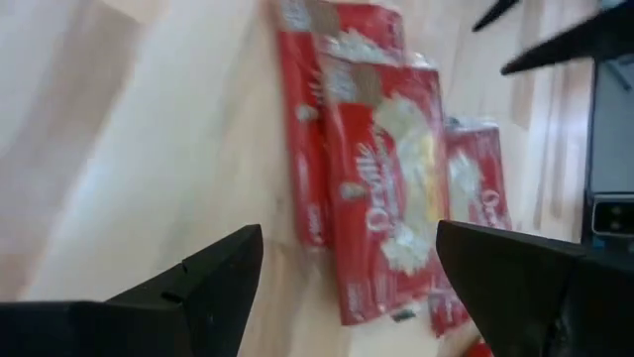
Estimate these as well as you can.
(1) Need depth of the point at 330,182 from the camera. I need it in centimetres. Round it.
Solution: 19
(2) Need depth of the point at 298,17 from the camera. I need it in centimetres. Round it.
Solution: 19
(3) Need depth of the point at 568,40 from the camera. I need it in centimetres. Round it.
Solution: 20
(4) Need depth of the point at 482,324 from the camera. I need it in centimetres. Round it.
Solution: 8
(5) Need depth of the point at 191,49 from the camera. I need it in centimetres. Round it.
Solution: 17
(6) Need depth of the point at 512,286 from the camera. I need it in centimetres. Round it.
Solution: 7
